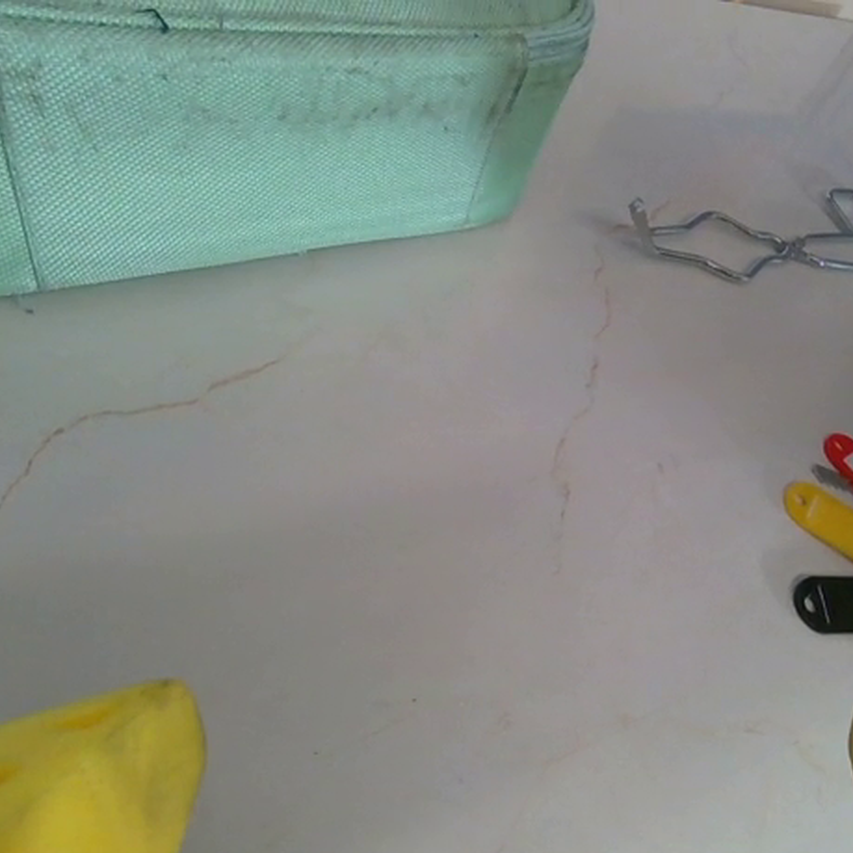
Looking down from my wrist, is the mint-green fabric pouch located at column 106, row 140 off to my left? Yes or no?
yes
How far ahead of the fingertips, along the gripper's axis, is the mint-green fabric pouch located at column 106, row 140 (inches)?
5.5in
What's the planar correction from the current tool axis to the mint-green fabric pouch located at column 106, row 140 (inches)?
4.4in left and 2.4in up
